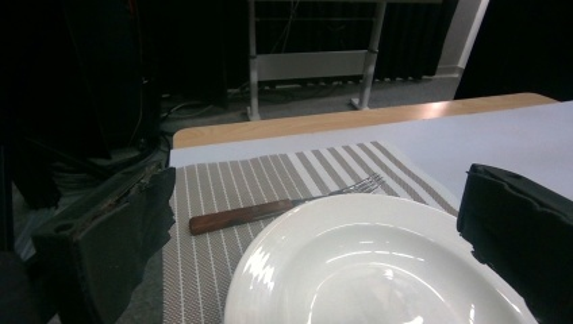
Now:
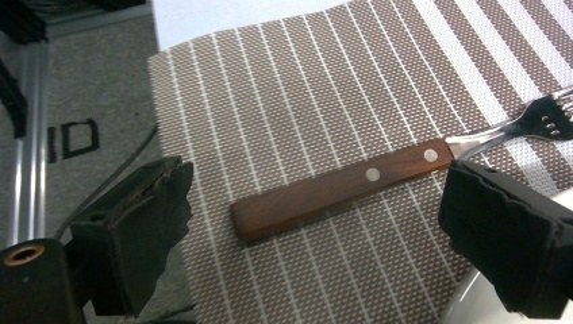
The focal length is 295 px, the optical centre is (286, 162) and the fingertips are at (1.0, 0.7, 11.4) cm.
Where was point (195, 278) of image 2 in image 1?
[166, 246]
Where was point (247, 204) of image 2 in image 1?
[197, 218]
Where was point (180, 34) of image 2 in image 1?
[180, 164]
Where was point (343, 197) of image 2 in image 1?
[240, 215]
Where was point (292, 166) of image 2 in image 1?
[221, 209]
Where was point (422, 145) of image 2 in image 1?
[280, 200]
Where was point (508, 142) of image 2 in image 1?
[319, 199]
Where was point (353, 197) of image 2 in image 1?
[245, 217]
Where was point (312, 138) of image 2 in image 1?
[233, 201]
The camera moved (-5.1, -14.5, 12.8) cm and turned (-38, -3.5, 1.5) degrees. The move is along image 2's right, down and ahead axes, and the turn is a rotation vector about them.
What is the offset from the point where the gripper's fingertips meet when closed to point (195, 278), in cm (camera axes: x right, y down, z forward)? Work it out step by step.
Match in image 1: (166, 246)
Lens distortion: small
Corrected for the turn = (166, 246) rotated by (38, 3.5, -1.5) degrees = (183, 46)
Disparity in y = 46 - 278 = -232 px
Pixels from centre = 46 - 162 = -116 px
Depth = (focal length * move down - pixels from centre * move ahead) / disparity = (295 * (-14.5) - (-116) * 12.8) / (-232) = (-4277.5 - (-1484.8)) / (-232) = -2792.7 / (-232) = 12.0 cm
Right of the camera = (x - centre x) * depth / focal length = (195 - 286) * 12.0 / 295 = -3.7 cm
Down from the camera = (y - centre y) * depth / focal length = (278 - 162) * 12.0 / 295 = 4.7 cm
From the fingertips = (right, down, depth) - fingertips = (-3.7, 4.7, 12.0) - (1.0, 0.7, 11.4) = (-4.7, 4.0, 0.6) cm
Between the fingers? no
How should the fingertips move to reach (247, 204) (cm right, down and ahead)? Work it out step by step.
Match in image 1: (197, 218)
Lens distortion: small
Corrected for the turn = (197, 218) rotated by (38, 3.5, -1.5) degrees = (208, 13)
Disparity in y = 13 - 204 = -191 px
Pixels from centre = 13 - 162 = -149 px
Depth = (focal length * move down - pixels from centre * move ahead) / disparity = (295 * (-14.5) - (-149) * 12.8) / (-191) = (-4277.5 - (-1907.2)) / (-191) = -2370.3 / (-191) = 12.4 cm
Right of the camera = (x - centre x) * depth / focal length = (247 - 286) * 12.4 / 295 = -1.6 cm
Down from the camera = (y - centre y) * depth / focal length = (204 - 162) * 12.4 / 295 = 1.8 cm
From the fingertips = (right, down, depth) - fingertips = (-1.6, 1.8, 12.4) - (1.0, 0.7, 11.4) = (-2.6, 1.1, 1.0) cm
Between the fingers? maybe
